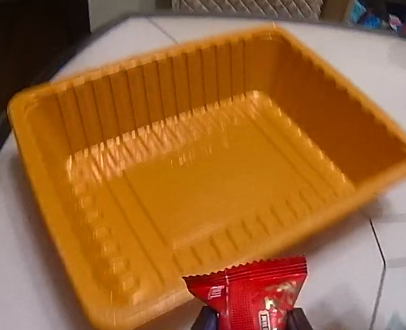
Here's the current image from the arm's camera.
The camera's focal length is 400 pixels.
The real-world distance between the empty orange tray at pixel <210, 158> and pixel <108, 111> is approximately 10 cm.
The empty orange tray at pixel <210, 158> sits 35 cm from the camera.
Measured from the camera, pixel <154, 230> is 30 cm away.
